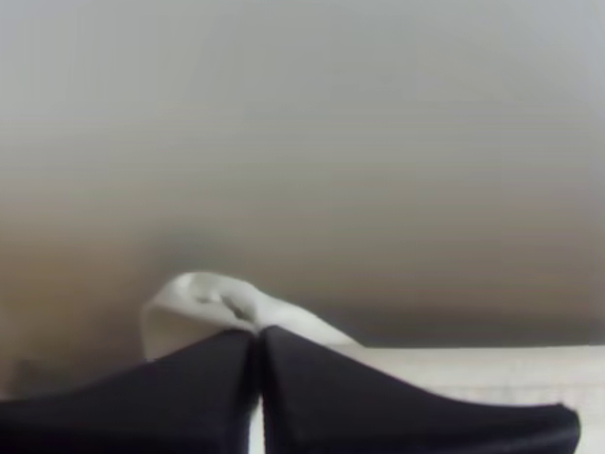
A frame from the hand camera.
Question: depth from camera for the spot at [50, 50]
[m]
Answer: 0.292 meters

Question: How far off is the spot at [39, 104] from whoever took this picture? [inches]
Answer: 12.1 inches

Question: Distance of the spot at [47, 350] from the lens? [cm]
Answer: 39.7 centimeters

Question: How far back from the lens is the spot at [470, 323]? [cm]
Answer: 36.6 centimeters

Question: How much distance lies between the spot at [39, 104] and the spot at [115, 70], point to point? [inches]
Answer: 2.8 inches

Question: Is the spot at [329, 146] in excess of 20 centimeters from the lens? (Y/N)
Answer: Y

